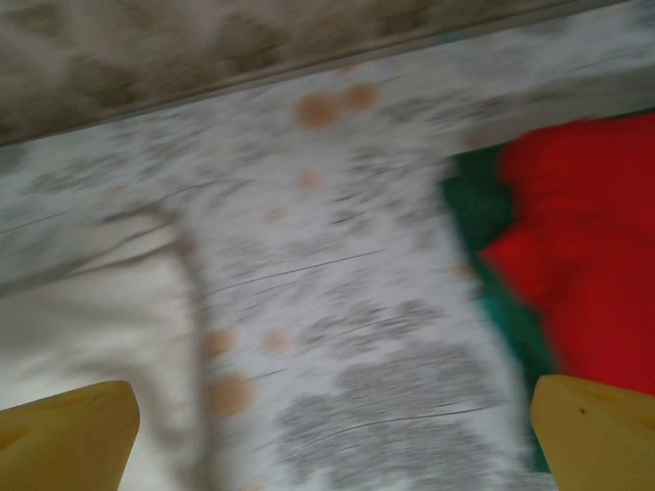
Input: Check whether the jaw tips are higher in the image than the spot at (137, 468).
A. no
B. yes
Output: B
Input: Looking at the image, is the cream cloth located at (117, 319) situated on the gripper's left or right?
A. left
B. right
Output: A
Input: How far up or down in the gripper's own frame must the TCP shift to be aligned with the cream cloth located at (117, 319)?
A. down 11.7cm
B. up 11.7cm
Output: A
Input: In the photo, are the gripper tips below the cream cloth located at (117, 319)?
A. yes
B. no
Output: A
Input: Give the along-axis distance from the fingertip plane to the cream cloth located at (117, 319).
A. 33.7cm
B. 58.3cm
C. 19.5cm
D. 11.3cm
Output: C
